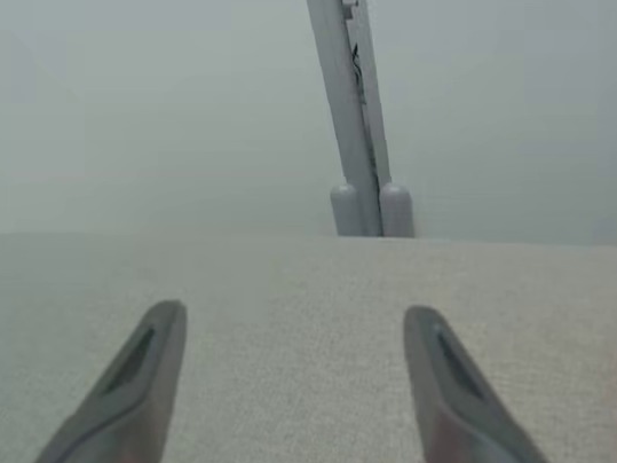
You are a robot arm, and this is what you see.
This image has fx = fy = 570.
- Where along the depth axis is the point at (575, 177), counting from the camera? I need it in millimetres. Just the number.
= 658
- How much distance lies between the point at (141, 397) and the point at (354, 206), point to point? I need it in millimetres. Just the number.
= 719
- Range to the point at (141, 397)? I need it in millimetres. Just the number.
= 81
